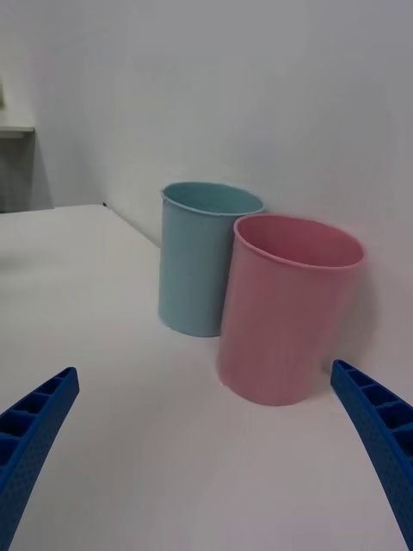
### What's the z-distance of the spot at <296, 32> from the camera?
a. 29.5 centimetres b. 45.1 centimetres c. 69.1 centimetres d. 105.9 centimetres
b

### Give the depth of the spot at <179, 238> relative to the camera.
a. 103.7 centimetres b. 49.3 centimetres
b

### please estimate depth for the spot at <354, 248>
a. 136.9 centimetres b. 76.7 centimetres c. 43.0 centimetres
c

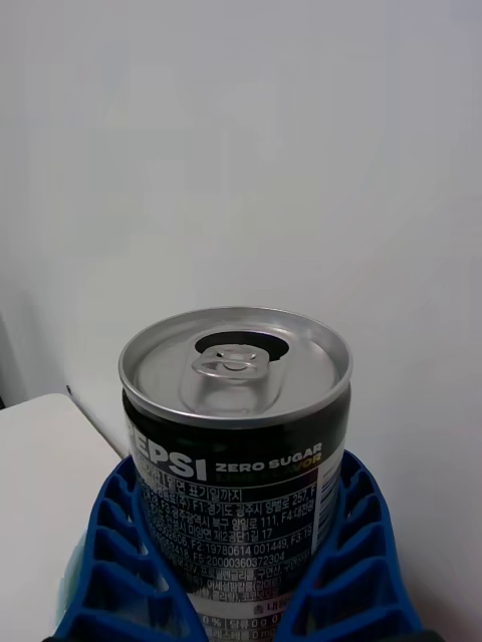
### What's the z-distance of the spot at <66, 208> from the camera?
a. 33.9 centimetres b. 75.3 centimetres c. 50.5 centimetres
c

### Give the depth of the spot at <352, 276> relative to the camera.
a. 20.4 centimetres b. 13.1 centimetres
a

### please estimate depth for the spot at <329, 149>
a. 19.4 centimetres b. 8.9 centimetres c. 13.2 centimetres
a

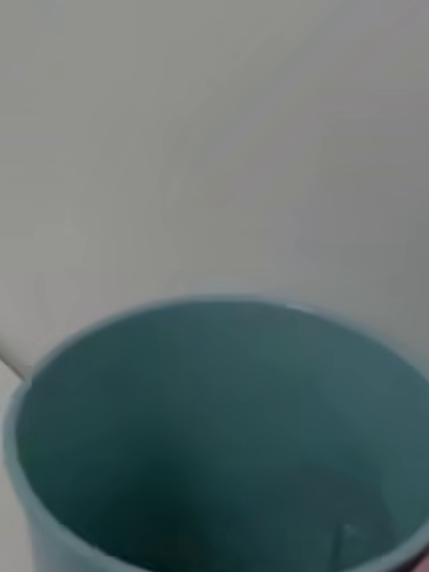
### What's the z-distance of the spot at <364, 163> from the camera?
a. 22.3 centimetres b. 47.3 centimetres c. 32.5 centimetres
c

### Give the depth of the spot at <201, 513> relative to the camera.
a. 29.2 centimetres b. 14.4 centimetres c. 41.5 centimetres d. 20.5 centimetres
c

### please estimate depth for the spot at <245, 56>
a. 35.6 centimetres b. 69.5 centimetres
a

